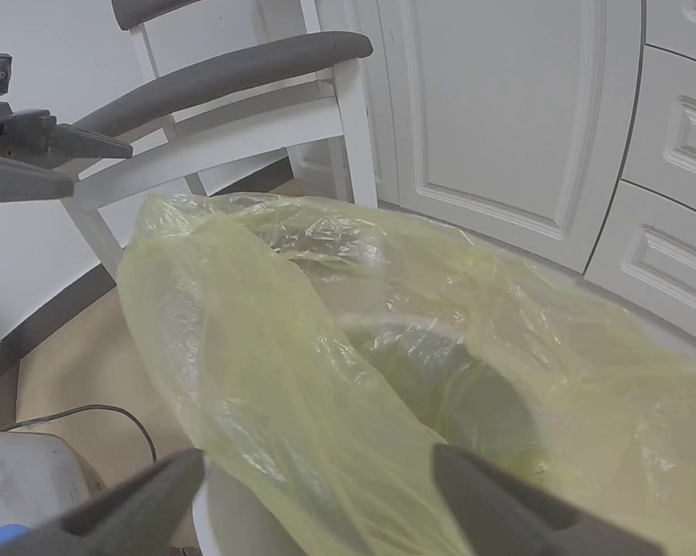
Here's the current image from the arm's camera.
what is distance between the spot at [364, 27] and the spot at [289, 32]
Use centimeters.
21.2cm

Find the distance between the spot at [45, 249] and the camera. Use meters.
0.583m

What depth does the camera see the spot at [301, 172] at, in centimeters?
86.5cm

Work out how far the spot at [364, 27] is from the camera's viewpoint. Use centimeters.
46.4cm

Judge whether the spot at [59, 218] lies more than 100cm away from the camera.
No

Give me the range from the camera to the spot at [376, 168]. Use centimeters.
66.7cm

